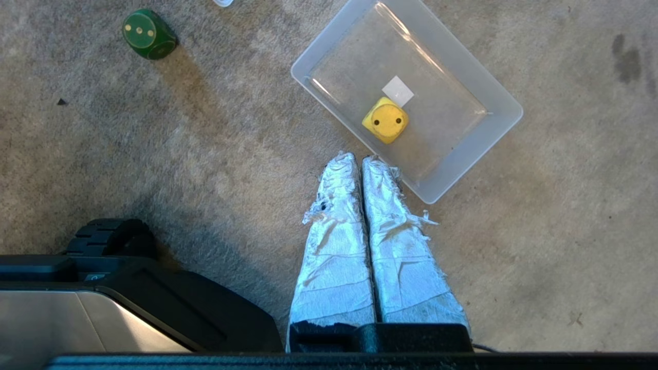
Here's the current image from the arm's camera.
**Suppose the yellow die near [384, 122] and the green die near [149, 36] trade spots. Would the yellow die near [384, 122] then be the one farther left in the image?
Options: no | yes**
yes

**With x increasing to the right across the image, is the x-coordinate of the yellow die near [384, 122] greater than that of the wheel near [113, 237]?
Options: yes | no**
yes

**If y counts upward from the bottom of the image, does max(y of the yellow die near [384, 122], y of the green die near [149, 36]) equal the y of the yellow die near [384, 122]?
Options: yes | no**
no

